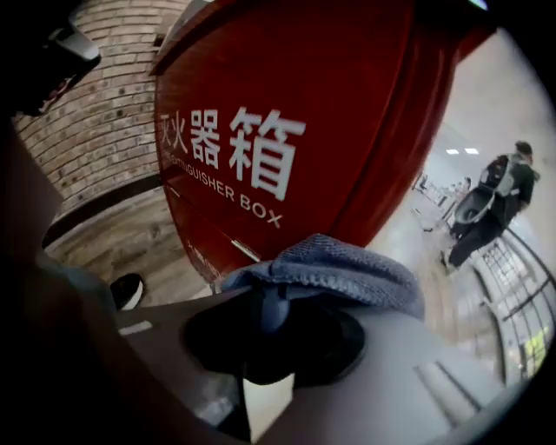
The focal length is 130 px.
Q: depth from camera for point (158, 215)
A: About 52.8 centimetres
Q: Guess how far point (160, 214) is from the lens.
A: About 53.5 centimetres
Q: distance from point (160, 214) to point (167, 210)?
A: About 4.1 centimetres
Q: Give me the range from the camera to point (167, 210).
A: About 56.3 centimetres
